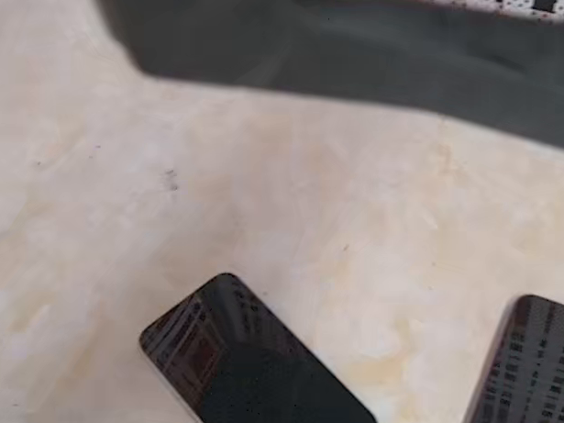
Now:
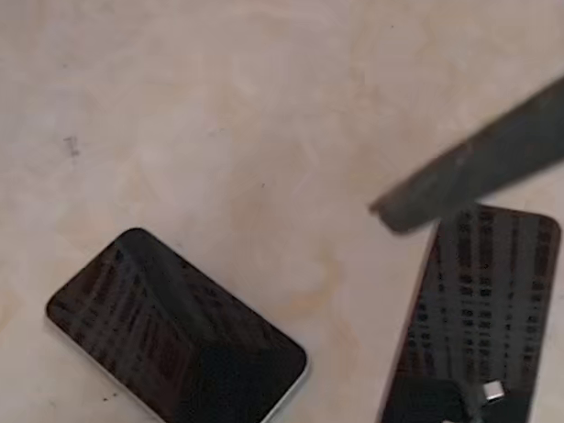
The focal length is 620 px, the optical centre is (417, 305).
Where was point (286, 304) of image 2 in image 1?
[360, 368]
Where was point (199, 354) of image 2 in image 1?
[276, 406]
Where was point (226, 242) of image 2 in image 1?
[308, 298]
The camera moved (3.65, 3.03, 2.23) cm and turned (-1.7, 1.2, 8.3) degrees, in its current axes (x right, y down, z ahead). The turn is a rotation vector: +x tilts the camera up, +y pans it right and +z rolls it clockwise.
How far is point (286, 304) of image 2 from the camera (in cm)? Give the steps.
Match in image 1: (360, 368)
Lens distortion: small
Without the rotation = (360, 368) rotated by (1.7, -1.2, -8.3) degrees = (355, 358)
Shift in x = 355 − 286 = 69 px
Pixels from centre = 355 − 417 = -62 px
Depth = (focal length × move right − pixels from centre × move ahead) ÷ shift = (620 × 3.65 − (-62) × 2.23) ÷ 69 = (2263 − (-138.26)) ÷ 69 = 2401.26 ÷ 69 = 34.8 cm
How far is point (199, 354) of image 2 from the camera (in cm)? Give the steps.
Match in image 1: (276, 406)
Lens distortion: small, but non-square pixels can throw off triangulation
Depth by eye ≈ 32.6 cm
